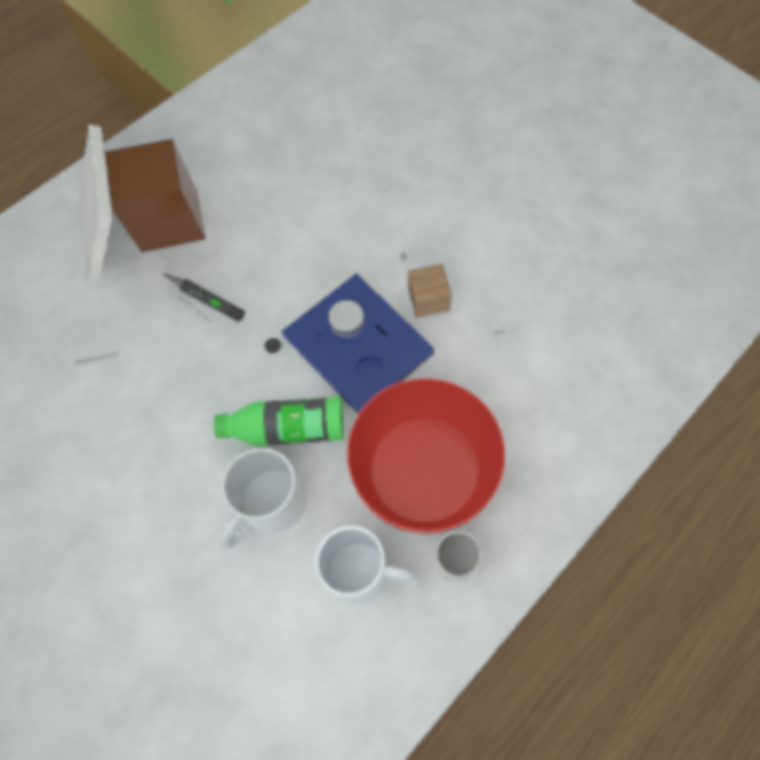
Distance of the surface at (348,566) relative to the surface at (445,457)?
17.1 centimeters
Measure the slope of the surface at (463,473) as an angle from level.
0 deg
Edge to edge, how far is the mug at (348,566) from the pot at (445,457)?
2.1 centimeters
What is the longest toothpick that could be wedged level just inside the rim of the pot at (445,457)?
17.2 centimeters
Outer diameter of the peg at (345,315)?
4.2 centimeters
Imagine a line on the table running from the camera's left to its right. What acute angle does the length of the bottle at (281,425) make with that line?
3 deg
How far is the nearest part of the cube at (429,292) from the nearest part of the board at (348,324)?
1.7 centimeters
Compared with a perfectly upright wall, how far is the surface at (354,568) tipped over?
90 deg
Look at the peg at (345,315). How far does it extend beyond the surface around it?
2.1 centimeters
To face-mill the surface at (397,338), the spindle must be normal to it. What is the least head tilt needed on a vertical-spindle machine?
1 deg
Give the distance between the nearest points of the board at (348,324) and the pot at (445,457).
2.5 centimeters
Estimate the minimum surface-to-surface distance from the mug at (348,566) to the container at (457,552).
2.3 centimeters
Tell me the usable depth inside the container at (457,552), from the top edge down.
7.7 centimeters
